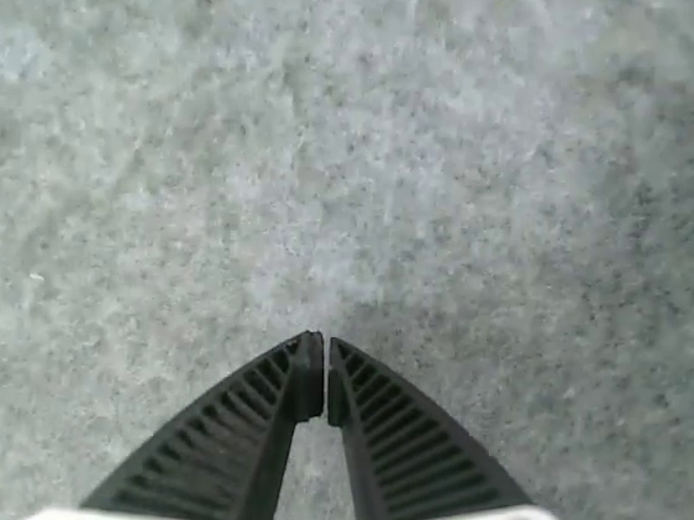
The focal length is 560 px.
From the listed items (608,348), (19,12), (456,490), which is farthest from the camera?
(19,12)

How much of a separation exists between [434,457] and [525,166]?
0.081 m

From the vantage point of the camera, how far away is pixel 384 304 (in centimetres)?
13.9

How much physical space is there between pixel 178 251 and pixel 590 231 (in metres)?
0.104

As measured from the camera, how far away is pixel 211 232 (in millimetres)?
144

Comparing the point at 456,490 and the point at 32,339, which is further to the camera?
the point at 32,339

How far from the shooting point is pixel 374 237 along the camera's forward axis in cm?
14.1

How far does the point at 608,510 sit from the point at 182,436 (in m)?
0.100

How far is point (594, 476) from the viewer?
0.131m

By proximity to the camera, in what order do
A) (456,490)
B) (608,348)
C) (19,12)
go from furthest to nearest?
1. (19,12)
2. (608,348)
3. (456,490)

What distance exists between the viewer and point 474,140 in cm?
14.2

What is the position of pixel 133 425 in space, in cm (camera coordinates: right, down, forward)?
(-5.3, 4.1, 14.0)

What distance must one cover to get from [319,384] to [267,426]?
2.5 cm

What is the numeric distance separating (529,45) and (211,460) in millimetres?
125

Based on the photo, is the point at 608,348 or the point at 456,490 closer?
the point at 456,490

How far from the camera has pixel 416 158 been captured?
0.468ft

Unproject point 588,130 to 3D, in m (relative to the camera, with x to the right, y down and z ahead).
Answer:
(0.062, -0.033, 0.141)

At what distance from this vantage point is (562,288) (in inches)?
5.37

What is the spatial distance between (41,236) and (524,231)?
4.87 inches

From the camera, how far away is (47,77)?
0.152 m

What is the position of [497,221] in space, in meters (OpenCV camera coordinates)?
(0.038, -0.010, 0.139)

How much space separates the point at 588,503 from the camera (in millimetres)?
130
